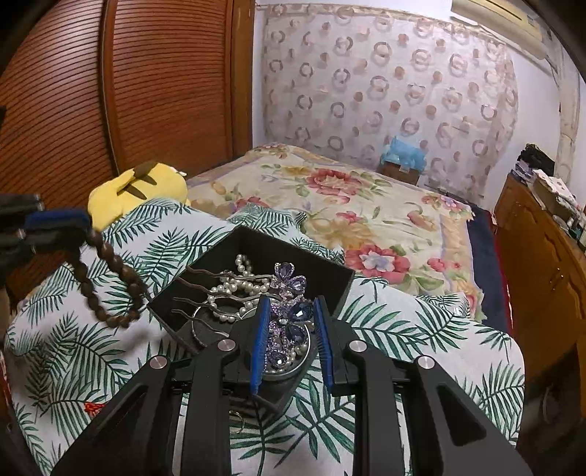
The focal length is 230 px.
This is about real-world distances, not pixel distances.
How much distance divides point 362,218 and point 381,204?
0.190 meters

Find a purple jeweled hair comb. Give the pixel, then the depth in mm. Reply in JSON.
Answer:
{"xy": [289, 293], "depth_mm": 128}

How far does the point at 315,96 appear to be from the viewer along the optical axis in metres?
1.662

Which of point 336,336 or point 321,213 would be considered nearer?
point 336,336

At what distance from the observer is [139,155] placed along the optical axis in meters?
0.734

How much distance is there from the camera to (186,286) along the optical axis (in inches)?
7.39

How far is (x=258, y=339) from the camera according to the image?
83 millimetres

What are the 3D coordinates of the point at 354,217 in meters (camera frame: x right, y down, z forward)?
(0.240, -0.117, 0.853)

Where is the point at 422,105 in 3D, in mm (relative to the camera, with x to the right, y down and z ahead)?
(1030, -1129, 1311)

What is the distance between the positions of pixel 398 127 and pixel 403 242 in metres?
1.332

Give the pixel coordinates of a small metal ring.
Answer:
[238, 421]

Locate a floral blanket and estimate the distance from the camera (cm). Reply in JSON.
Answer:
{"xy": [359, 212], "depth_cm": 88.7}

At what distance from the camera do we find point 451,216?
2.994 feet

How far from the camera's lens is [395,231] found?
0.798 meters

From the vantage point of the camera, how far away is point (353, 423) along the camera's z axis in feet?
0.449

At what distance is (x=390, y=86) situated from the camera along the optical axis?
1.341m

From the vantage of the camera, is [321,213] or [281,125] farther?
[281,125]

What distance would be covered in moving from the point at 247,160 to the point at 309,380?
1177 millimetres

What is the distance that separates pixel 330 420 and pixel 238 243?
193mm

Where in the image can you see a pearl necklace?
(238, 286)

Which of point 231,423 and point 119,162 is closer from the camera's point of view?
point 231,423
